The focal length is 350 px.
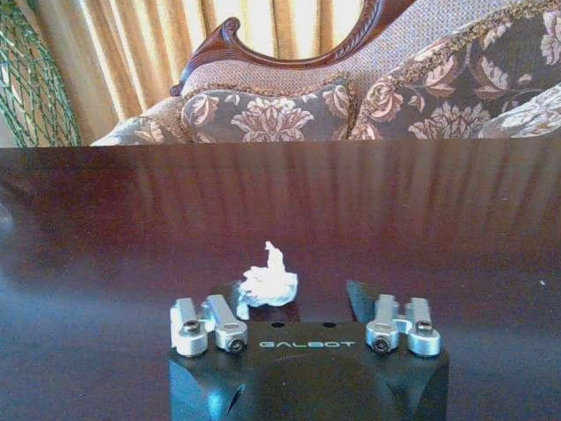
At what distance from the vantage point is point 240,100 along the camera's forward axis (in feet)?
4.467

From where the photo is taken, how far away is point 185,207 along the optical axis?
12.94 inches

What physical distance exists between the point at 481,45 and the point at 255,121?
802 millimetres

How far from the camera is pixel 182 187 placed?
14.21 inches

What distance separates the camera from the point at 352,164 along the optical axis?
370mm

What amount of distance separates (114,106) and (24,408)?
8.037ft

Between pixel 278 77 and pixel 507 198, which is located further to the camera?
pixel 278 77

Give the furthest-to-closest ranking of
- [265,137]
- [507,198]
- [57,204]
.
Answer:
[265,137], [57,204], [507,198]

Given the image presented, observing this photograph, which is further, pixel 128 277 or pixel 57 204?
pixel 57 204

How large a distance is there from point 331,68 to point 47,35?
6.150ft

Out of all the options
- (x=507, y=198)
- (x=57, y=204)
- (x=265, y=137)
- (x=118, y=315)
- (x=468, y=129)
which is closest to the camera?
(x=118, y=315)

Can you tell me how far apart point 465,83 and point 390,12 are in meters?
0.444

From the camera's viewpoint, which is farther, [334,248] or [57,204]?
[57,204]

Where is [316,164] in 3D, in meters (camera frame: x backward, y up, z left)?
(-0.380, 0.050, -0.039)

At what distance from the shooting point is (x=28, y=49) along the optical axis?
155.2cm

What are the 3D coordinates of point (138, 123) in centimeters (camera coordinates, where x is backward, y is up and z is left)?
(-131.9, 33.4, 54.4)

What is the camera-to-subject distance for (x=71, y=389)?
18.4 centimetres

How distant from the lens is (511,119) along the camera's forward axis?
39.14 inches

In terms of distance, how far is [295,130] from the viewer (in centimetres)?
134.1

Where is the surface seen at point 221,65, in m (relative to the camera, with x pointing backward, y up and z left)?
(-1.507, 0.632, 0.257)

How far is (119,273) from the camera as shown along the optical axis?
25.8 centimetres

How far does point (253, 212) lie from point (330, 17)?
188.2 cm

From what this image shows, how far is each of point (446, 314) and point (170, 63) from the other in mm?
2301
